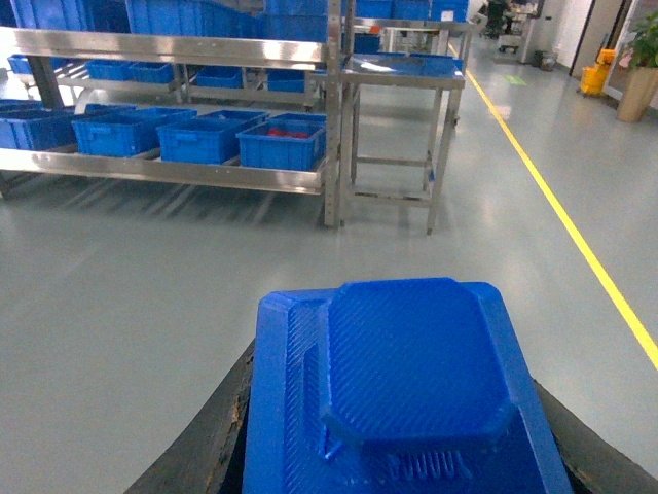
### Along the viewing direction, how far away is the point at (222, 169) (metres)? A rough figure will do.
The distance between the lens and the point at (222, 169) is 1.9m.

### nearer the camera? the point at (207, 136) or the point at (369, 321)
Between the point at (207, 136) and the point at (369, 321), the one more in the foreground is the point at (369, 321).

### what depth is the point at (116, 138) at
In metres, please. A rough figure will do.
From the viewpoint of this photo, the point at (116, 138) is 2.0m away.

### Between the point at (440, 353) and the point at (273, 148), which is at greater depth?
Measured from the camera, the farther of the point at (440, 353) and the point at (273, 148) is the point at (273, 148).

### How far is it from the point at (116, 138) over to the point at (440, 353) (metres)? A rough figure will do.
Between the point at (116, 138) and the point at (440, 353), the distance is 2.3m.

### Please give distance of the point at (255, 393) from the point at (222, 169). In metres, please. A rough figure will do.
The distance from the point at (255, 393) to the point at (222, 169) is 2.0m.

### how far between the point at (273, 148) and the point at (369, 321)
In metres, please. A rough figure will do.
The vector from the point at (273, 148) to the point at (369, 321) has a length of 1.9m.

